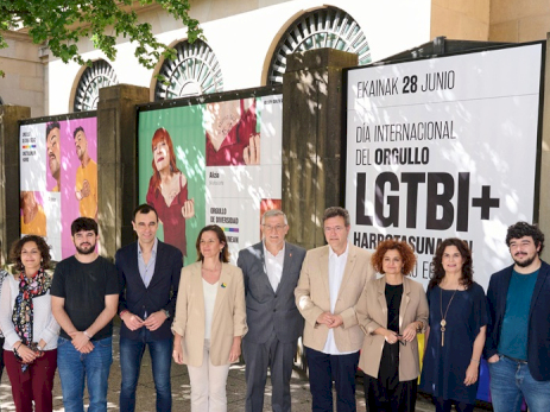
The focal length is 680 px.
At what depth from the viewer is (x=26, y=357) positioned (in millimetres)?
5305

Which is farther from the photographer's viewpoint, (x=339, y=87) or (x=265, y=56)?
(x=265, y=56)

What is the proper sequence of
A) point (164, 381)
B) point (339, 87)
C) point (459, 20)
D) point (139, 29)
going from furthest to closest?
1. point (459, 20)
2. point (139, 29)
3. point (339, 87)
4. point (164, 381)

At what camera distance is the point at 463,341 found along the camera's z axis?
5.00 metres

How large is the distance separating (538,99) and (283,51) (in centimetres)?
968

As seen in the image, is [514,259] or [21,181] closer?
[514,259]

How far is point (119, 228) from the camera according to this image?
10.5 meters

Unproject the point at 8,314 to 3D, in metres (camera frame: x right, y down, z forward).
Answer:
(-2.13, 0.87, 5.42)

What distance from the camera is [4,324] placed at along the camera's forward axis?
538 cm

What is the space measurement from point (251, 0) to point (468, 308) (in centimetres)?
1187

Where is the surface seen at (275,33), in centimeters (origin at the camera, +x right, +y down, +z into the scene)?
(0, -370, 1484)

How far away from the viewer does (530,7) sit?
12902 mm

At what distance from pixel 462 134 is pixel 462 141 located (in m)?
0.07

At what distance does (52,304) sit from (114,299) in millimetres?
479

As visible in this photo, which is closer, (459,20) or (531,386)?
(531,386)

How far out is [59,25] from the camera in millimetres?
7154

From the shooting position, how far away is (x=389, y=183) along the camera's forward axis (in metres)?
7.26

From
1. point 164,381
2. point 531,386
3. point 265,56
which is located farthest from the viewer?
point 265,56

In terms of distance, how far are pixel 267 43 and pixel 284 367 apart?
10.5 metres

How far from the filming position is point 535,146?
19.8 ft

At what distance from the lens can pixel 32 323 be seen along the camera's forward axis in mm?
5464

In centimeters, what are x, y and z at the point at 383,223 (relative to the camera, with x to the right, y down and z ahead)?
(117, 19, 730)

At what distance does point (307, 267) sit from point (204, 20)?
1216cm
